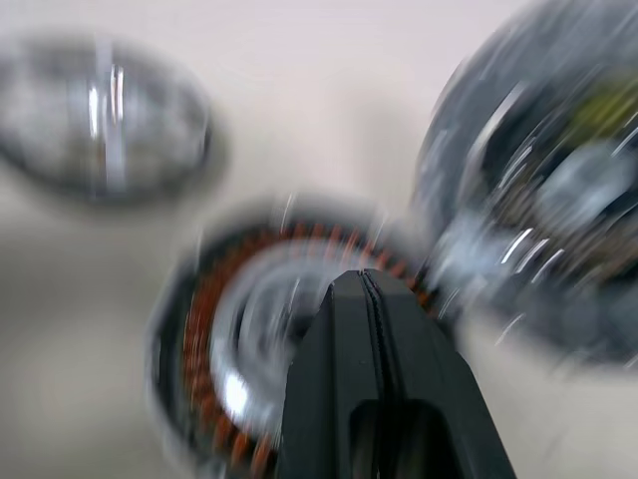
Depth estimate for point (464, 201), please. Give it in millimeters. 125
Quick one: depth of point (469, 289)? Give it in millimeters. 122
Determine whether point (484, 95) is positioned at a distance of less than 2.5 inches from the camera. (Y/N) N.
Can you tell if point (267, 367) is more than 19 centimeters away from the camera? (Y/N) N.
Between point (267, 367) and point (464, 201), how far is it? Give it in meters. 0.081
